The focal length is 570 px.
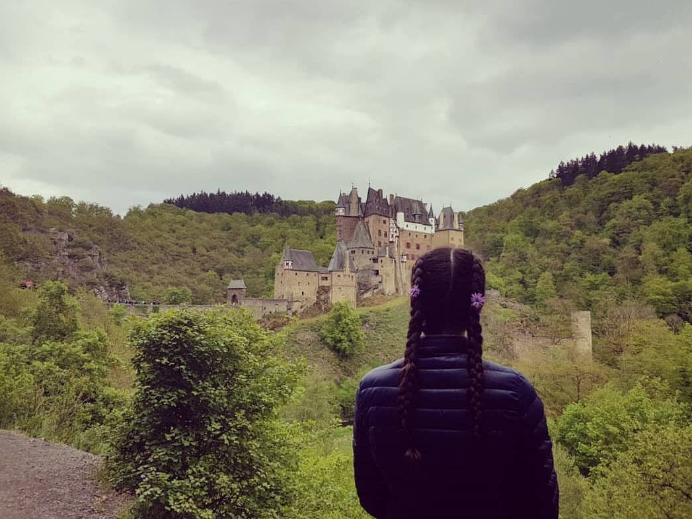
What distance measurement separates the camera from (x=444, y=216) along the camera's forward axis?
69532mm

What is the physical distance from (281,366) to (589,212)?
66.7 meters

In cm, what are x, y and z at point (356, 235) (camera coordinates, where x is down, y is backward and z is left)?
(-275, -6379, -119)

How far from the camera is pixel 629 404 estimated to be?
76.8ft

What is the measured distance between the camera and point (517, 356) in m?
46.5

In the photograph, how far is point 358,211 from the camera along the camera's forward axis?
67576mm

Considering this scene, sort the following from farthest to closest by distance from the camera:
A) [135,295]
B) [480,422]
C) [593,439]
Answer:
[135,295] → [593,439] → [480,422]

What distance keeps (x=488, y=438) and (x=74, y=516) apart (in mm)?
10921

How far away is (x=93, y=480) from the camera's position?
1244 cm

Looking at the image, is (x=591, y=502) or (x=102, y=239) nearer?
(x=591, y=502)

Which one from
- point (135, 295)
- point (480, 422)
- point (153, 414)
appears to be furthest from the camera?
point (135, 295)

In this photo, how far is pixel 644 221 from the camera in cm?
6357

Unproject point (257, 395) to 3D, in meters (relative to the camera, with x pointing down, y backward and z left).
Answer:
(2.77, -11.56, 1.81)

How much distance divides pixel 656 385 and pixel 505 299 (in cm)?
3445

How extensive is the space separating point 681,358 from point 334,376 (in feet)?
91.4

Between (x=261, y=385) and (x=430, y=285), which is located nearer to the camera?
(x=430, y=285)

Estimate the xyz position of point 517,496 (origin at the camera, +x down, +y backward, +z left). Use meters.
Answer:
(0.93, -2.23, -0.67)

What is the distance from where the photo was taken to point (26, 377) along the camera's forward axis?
692 inches

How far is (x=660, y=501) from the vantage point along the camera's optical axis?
45.3ft

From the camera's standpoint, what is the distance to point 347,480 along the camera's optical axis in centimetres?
1852

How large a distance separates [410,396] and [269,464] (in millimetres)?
9786

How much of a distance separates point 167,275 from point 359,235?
2845 cm

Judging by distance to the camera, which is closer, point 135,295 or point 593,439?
point 593,439
